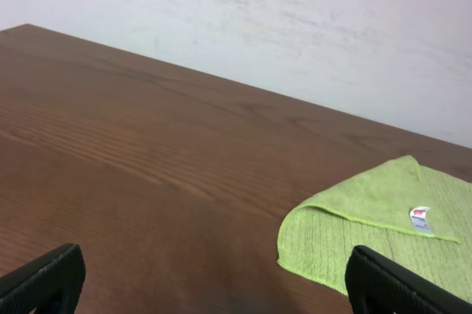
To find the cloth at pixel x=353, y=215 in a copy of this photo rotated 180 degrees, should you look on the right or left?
left
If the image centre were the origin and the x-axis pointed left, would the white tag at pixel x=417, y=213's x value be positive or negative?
negative
